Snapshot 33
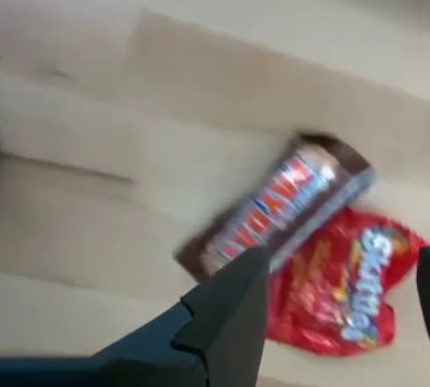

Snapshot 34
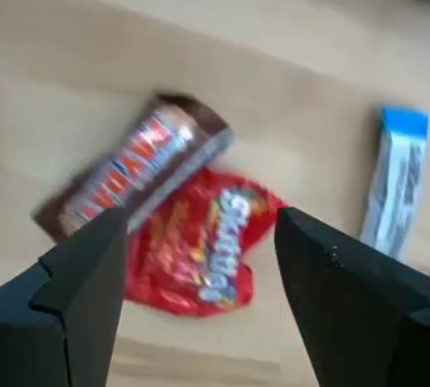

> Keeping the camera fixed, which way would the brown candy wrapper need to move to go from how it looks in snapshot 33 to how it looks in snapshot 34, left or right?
left
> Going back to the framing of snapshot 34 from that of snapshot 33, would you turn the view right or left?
right
